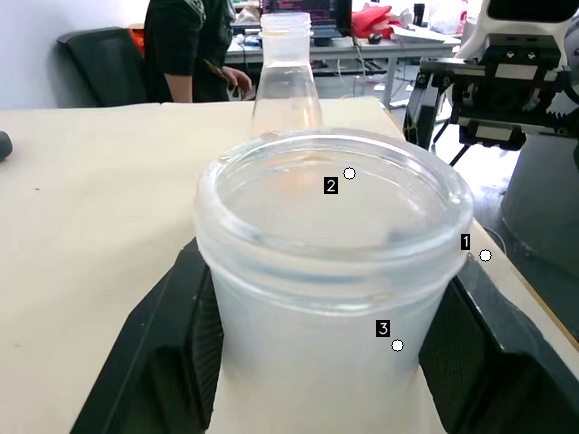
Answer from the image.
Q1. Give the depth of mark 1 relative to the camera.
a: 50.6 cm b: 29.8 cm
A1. b

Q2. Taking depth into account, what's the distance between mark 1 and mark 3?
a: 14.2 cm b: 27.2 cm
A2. b

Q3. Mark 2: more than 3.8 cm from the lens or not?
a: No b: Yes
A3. b

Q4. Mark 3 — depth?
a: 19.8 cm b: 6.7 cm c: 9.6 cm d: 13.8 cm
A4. b

